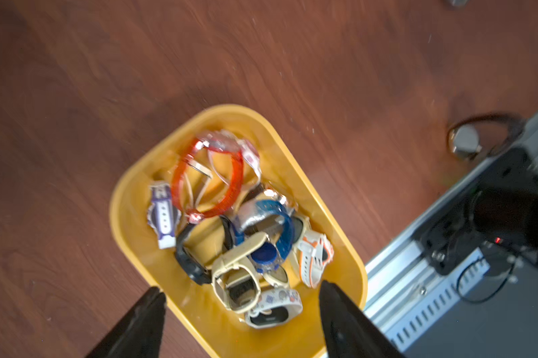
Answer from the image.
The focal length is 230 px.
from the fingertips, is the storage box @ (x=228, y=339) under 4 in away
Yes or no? No
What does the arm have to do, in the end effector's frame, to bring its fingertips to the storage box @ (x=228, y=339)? Left 0.7 in / down 7.1 in / forward 2.9 in
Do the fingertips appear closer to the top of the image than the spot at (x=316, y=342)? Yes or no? Yes
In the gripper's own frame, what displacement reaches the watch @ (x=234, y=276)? Left 0.4 in / down 4.9 in / forward 4.0 in
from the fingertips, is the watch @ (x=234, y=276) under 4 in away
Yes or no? No
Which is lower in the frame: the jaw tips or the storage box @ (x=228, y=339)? The storage box @ (x=228, y=339)
